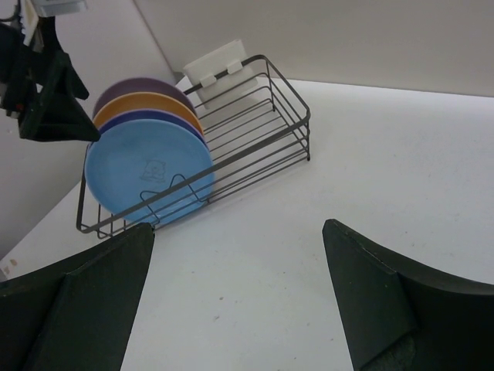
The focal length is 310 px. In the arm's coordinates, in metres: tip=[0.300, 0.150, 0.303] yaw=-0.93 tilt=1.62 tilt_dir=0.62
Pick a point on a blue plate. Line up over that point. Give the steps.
Blue plate: at (141, 158)
Spot straight below the gripper: (324, 364)
Offset right in the picture ≈ -0.212 m
Offset up in the picture ≈ 0.270 m
Picture right, in the arm's axes = (cos(yaw), sin(yaw)) = (cos(-0.93), sin(-0.93)) = (0.598, -0.802)
Picture up, in the arm's axes = (-sin(yaw), cos(yaw)) = (0.802, 0.598)
Move = offset right · picture right + offset up · picture up = -0.212 · (0.598, -0.802) + 0.270 · (0.802, 0.598) = (0.090, 0.331) m
Goal = tip + move = (0.300, 0.150) + (0.090, 0.331) = (0.390, 0.481) m
Length of the move = √(0.090² + 0.331²) = 0.343 m
Lined up already (within 0.02 m)? 0.343 ≥ 0.02, so no
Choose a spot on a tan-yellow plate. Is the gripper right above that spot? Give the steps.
Tan-yellow plate: at (143, 100)
Spot straight below the gripper: (324, 364)
Offset right in the picture ≈ -0.195 m
Offset up in the picture ≈ 0.346 m
Picture right, in the arm's axes = (cos(yaw), sin(yaw)) = (cos(-0.93), sin(-0.93)) = (0.598, -0.802)
Picture up, in the arm's axes = (-sin(yaw), cos(yaw)) = (0.802, 0.598)
Move = offset right · picture right + offset up · picture up = -0.195 · (0.598, -0.802) + 0.346 · (0.802, 0.598) = (0.161, 0.363) m
Goal = tip + move = (0.300, 0.150) + (0.161, 0.363) = (0.461, 0.513) m
Length of the move = √(0.161² + 0.363²) = 0.397 m
Lined up (within 0.02 m)? 0.397 ≥ 0.02, so no
